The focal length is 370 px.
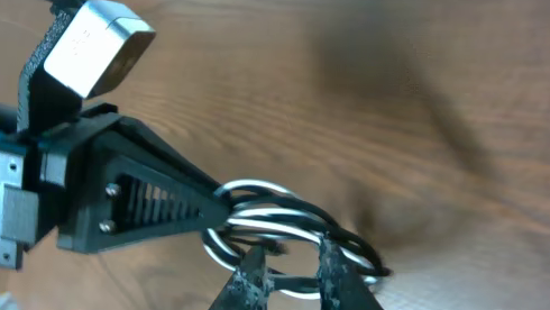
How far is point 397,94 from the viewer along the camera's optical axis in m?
0.355

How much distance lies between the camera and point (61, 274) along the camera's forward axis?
70.5 centimetres

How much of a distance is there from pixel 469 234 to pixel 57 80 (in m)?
0.301

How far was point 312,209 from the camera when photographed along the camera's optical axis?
0.696ft

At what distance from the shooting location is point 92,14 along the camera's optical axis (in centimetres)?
16.3

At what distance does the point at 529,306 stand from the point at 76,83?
0.320 meters

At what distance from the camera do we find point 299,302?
0.372 m

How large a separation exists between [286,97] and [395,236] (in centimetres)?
20.9

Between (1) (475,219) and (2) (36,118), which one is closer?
(2) (36,118)

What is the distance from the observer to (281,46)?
0.473 meters

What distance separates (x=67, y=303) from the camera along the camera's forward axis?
66.4 cm

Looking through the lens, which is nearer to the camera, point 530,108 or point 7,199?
point 7,199

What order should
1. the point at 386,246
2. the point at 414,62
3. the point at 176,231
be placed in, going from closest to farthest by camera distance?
1. the point at 176,231
2. the point at 386,246
3. the point at 414,62

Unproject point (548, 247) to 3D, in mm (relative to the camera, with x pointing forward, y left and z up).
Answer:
(256, -197, -67)

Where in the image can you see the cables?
(276, 222)

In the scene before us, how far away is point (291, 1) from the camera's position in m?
0.480

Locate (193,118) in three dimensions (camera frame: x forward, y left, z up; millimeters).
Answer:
(555, 123, 56)

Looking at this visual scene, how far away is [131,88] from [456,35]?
576mm
